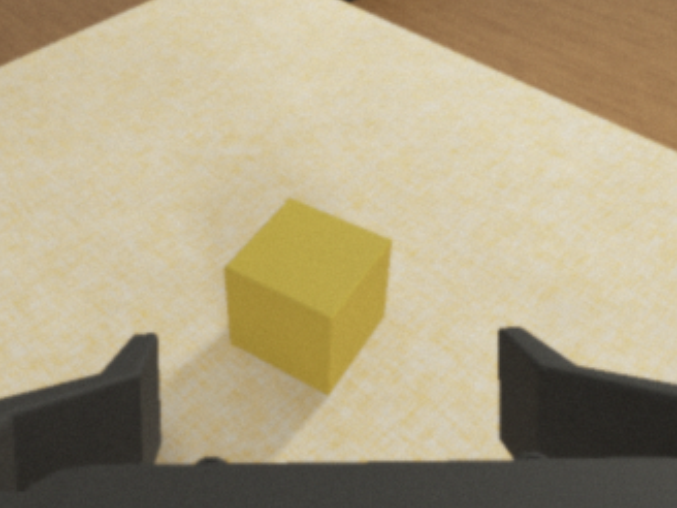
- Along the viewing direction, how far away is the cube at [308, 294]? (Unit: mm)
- ~361 millimetres
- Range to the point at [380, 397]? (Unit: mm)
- ~394 millimetres
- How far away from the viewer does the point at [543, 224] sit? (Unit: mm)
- ~479 millimetres
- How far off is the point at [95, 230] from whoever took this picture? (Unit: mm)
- ~463 millimetres
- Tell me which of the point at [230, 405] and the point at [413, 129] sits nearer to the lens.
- the point at [230, 405]
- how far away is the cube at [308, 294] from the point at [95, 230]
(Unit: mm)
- ~165 millimetres
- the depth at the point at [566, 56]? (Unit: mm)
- ~2116 millimetres
